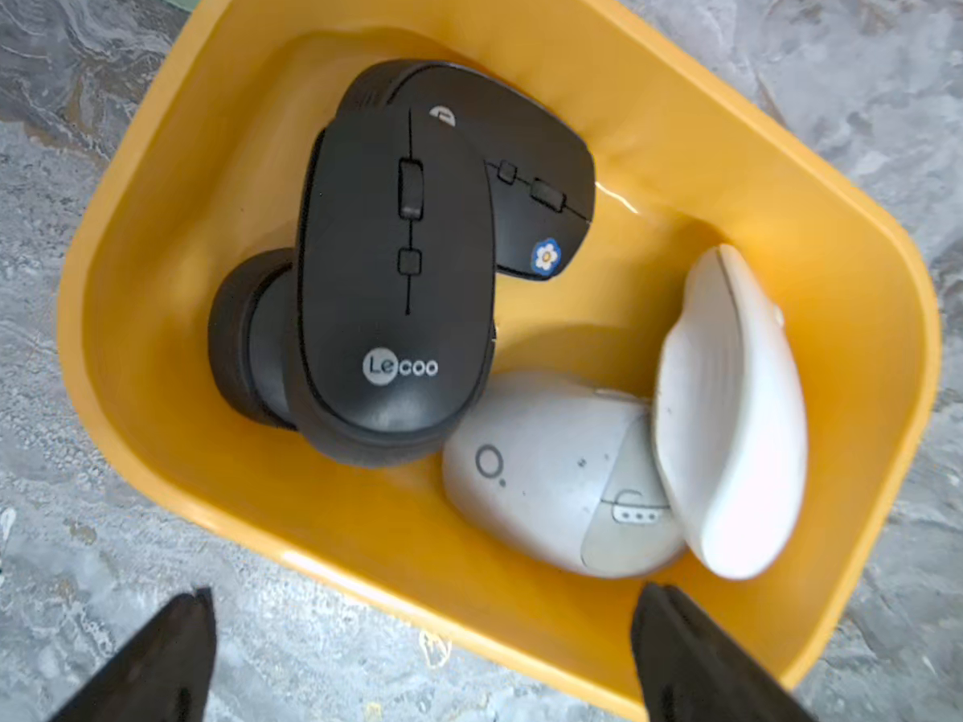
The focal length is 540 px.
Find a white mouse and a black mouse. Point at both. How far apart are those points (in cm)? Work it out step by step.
White mouse: at (548, 456), depth ≈ 18.1 cm
Black mouse: at (538, 157), depth ≈ 18.6 cm
Offset in the image plane ≈ 9.5 cm
Depth offset = 18.6 - 18.1 = 0.5 cm
Total distance = √(offset in the image plane² + depth offset²) = √(9.5² + 0.5²) = 9.5 cm
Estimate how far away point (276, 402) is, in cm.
16.9
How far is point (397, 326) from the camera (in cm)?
14.5
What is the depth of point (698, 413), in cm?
17.2
